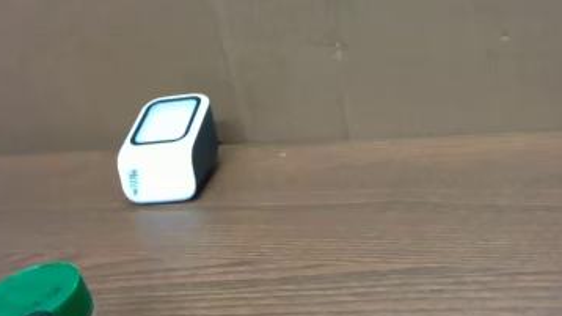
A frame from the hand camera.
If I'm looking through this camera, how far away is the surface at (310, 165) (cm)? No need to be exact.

It's 61cm away.

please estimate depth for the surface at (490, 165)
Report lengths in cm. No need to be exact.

53cm.

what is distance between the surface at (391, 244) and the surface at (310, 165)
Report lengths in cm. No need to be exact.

20cm or so.

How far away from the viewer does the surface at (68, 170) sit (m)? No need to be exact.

0.76m, roughly.

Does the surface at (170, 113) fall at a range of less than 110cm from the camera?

Yes.

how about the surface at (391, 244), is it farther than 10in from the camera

Yes.

